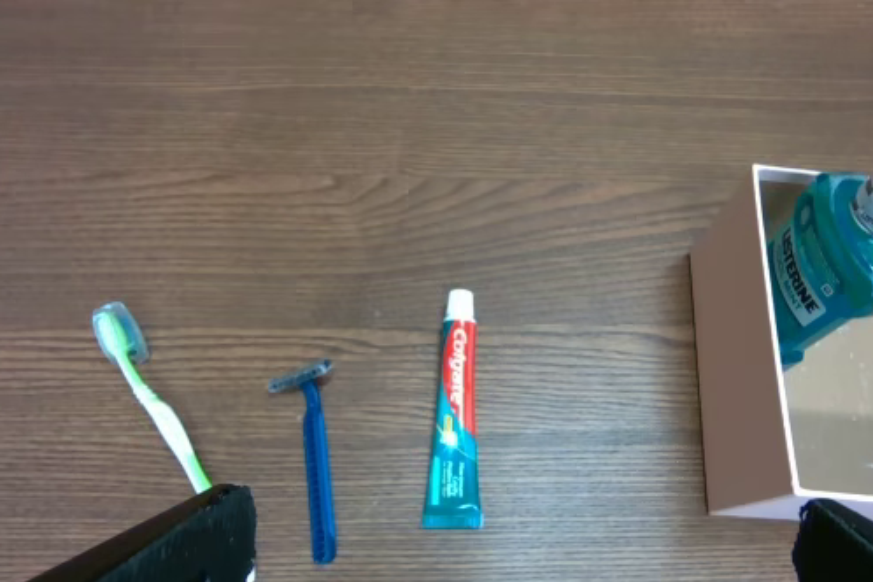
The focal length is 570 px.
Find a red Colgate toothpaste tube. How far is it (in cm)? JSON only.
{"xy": [453, 509], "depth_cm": 32.5}
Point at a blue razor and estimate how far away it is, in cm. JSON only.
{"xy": [300, 379], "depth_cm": 34.7}
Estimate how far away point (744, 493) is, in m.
0.30
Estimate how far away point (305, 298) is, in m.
0.38
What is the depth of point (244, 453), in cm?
33.4
